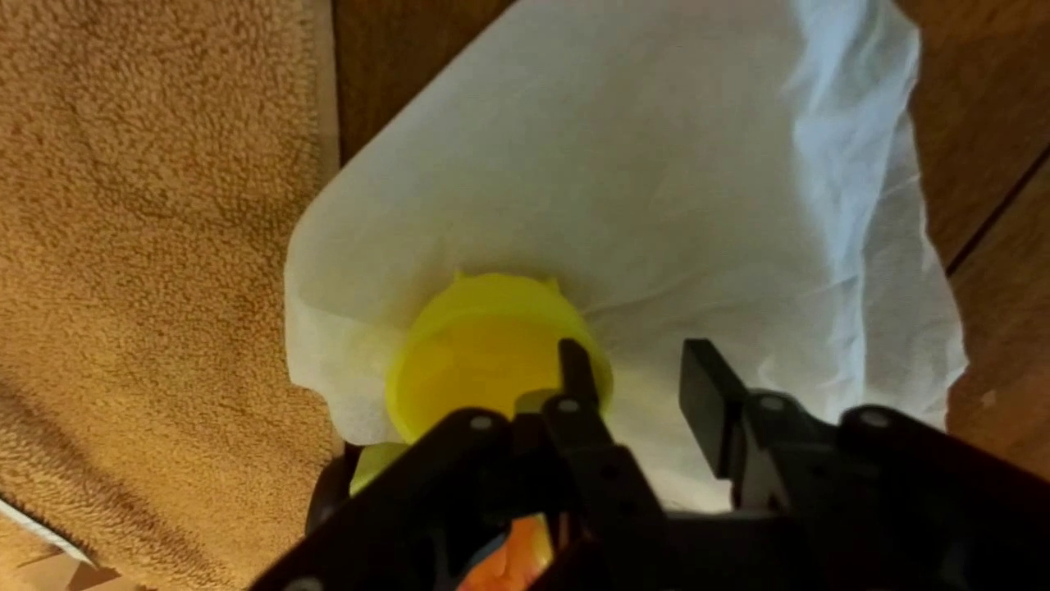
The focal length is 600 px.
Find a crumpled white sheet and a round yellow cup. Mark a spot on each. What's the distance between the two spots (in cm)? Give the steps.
Crumpled white sheet: at (640, 180), depth: about 15.8 cm
Round yellow cup: at (472, 362), depth: about 16.8 cm
Offset across the image: about 6.6 cm
Depth offset = 16.8 - 15.8 = 1.0 cm
Straight-line distance = sqrt(offset across the image^2 + depth offset^2) = sqrt(6.6^2 + 1.0^2) = 6.7 cm
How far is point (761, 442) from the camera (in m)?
0.110
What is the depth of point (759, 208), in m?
0.156
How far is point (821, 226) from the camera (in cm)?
15.6
